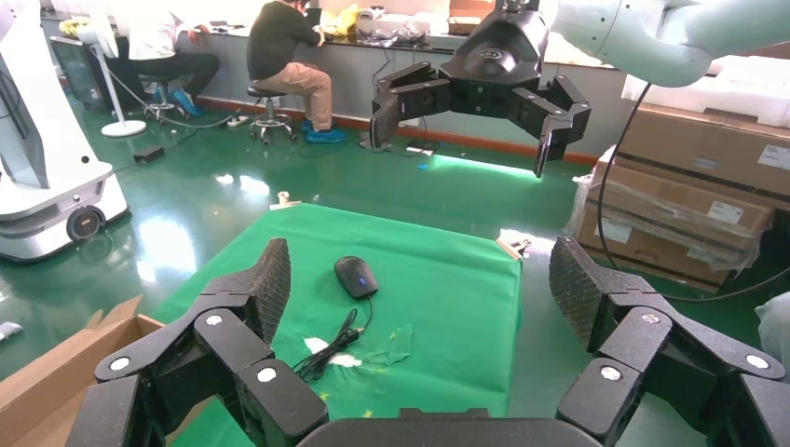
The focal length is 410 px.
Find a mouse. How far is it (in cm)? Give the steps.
Location: (357, 276)
Edge pixels: (342, 285), (370, 268)
Size in the image = sqrt((370 - 342)**2 + (285 - 268)**2) = 33 px
Actual size ~ 5.7 cm
Depth = focal length * actual size / size in the image = 410 * 5.7 / 33 = 70.8 cm
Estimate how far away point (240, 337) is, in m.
0.097
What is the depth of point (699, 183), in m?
1.627
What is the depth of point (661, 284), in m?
1.818
